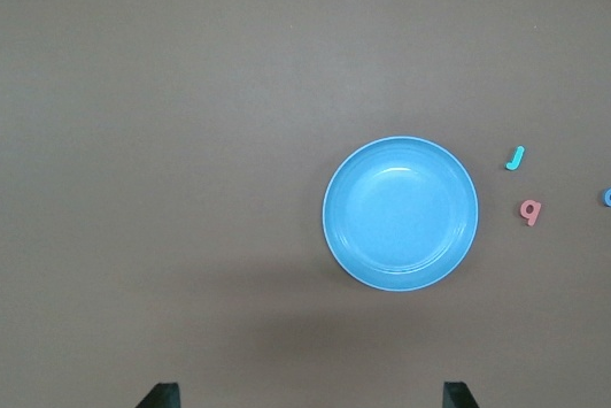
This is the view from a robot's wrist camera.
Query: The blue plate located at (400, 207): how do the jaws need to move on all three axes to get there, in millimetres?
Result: 87 millimeters right, 46 millimeters up and 425 millimeters forward
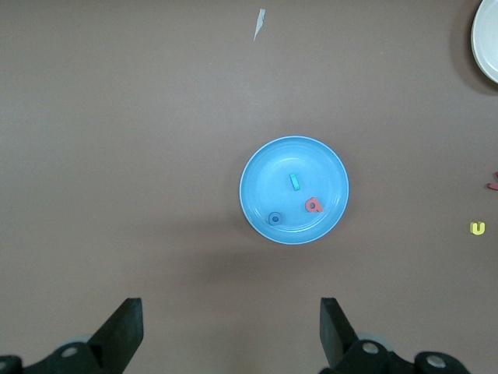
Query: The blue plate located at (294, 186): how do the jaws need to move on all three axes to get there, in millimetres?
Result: 89 millimeters right, 35 millimeters up and 396 millimeters forward
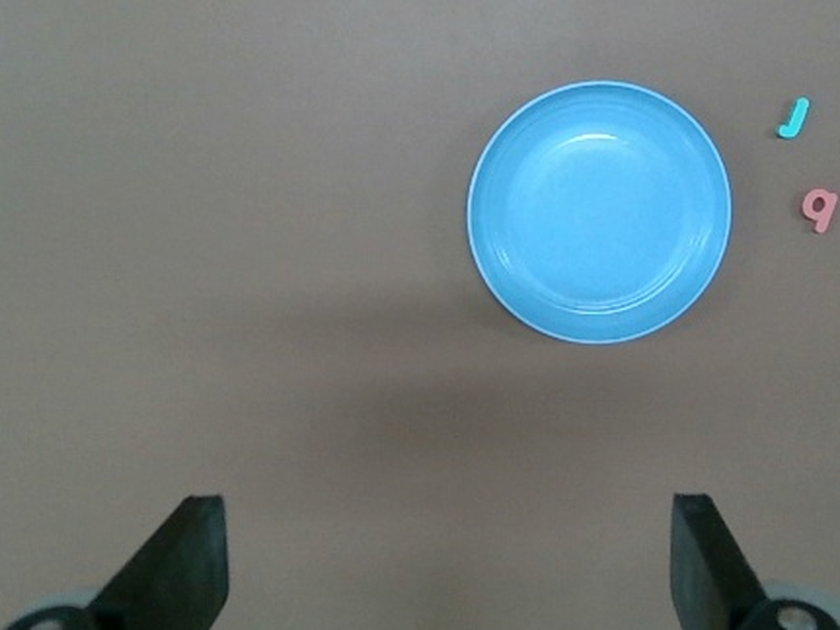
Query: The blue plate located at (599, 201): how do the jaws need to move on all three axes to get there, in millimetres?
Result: 87 millimeters right, 43 millimeters up and 425 millimeters forward
